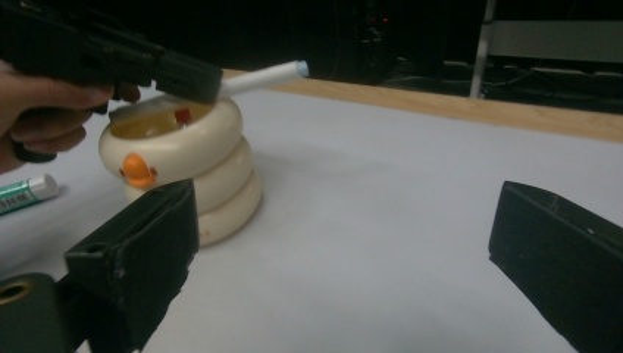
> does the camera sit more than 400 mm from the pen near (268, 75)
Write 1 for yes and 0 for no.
0
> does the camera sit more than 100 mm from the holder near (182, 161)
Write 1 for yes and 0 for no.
1
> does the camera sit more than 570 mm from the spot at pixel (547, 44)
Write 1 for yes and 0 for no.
1
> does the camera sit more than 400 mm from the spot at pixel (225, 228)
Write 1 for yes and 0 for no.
0
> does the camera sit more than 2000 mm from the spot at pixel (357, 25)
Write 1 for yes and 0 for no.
0
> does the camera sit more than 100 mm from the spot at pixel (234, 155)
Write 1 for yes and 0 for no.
1
